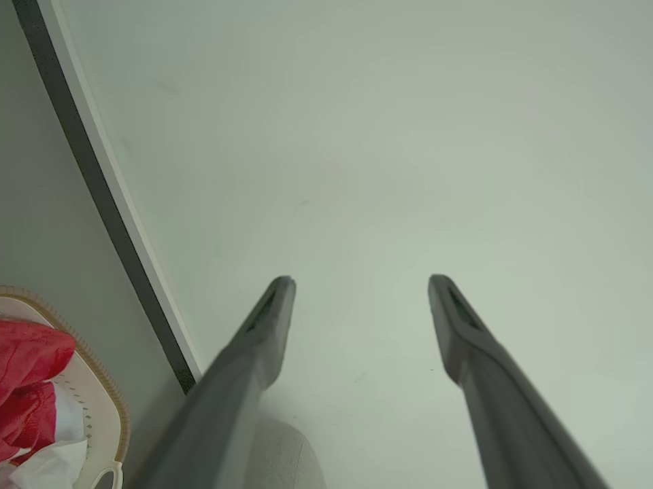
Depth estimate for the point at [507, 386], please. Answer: about 6.3 centimetres
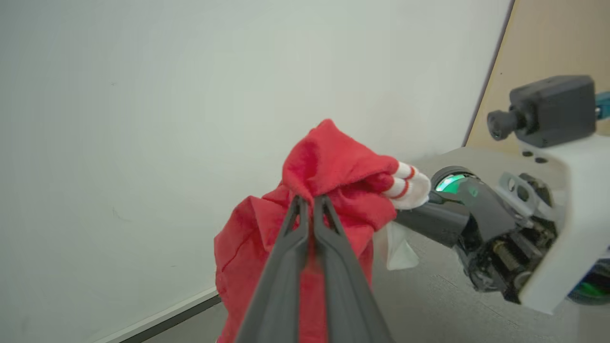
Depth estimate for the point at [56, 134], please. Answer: about 34.6 centimetres
